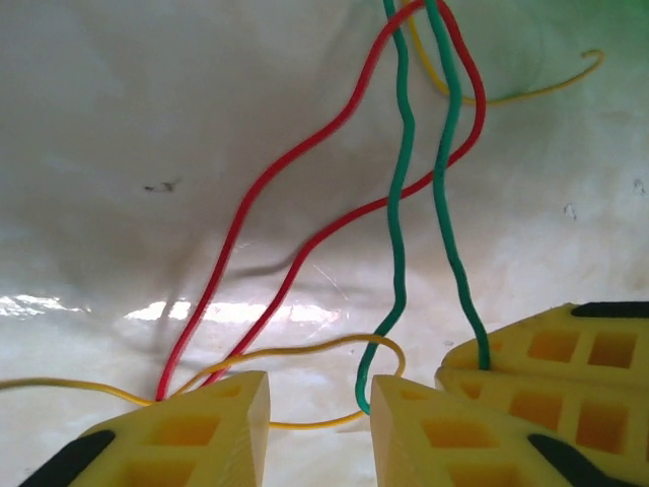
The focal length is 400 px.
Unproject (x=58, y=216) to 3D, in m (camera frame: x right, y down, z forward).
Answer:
(-0.067, -0.008, 0.102)

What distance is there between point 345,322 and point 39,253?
100 millimetres

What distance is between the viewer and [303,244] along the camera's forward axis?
0.134 metres

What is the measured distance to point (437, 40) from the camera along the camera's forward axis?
13.1cm

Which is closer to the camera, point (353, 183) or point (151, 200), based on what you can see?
point (151, 200)

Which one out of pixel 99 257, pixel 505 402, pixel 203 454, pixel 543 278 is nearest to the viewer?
pixel 203 454

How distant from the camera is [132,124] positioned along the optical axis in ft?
0.337

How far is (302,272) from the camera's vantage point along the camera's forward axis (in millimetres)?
137

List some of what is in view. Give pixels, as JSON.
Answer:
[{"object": "green cable", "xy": [394, 213]}, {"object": "yellow cable", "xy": [304, 350]}, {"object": "red cable", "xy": [241, 213]}]

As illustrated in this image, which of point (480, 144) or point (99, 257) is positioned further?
point (480, 144)

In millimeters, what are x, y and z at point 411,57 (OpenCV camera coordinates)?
(30, -62, 129)

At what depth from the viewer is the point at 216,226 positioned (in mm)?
120

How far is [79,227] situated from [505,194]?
0.155m

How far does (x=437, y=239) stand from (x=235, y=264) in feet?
0.264

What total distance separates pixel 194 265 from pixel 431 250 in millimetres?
91

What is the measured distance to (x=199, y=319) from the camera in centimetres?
12.7

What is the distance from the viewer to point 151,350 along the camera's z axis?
0.123 m

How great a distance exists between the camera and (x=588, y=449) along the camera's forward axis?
0.230ft
